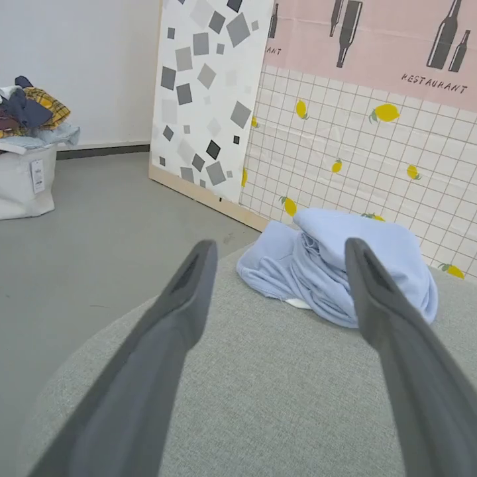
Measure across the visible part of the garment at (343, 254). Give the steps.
Actual span: about 13.0 cm
Edges: (329, 321), (352, 215)
Apparent span = sqrt((352 - 329)^2 + (321 - 215)^2) = 108 px
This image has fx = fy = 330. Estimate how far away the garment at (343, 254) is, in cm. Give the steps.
Depth = focal length * actual span / apparent span = 330 * 13.0 / 108 = 39.7 cm
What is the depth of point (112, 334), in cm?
32.1
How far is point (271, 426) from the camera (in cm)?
25.0
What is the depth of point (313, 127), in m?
1.121
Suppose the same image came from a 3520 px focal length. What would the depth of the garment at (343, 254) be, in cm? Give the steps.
Depth = focal length * actual span / apparent span = 3520 * 13.0 / 108 = 423.7 cm
